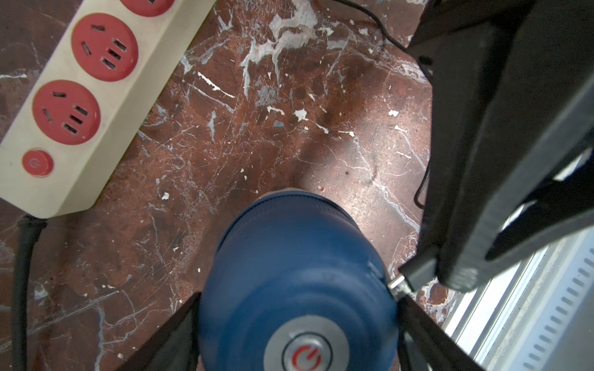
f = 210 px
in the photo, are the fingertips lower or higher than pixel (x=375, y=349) higher
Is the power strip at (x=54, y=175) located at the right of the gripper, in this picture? no
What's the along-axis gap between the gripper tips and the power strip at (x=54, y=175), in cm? 5.9 centimeters
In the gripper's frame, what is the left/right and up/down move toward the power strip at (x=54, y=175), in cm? left by 15.4 centimeters / up by 3.3 centimeters
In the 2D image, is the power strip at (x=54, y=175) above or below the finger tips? above
